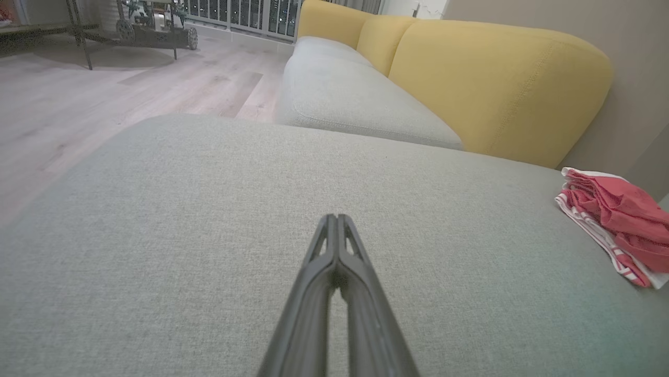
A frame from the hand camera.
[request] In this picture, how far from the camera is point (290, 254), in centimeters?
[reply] Maybe 22.9 centimeters.
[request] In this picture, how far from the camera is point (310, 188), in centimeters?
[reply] Maybe 31.0 centimeters.
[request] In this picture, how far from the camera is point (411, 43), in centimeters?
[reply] Maybe 138.0 centimeters.
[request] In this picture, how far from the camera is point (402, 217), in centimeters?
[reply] Maybe 29.9 centimeters.
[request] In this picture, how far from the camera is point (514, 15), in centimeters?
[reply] Maybe 111.1 centimeters.
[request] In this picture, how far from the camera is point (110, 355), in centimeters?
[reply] Maybe 14.8 centimeters.
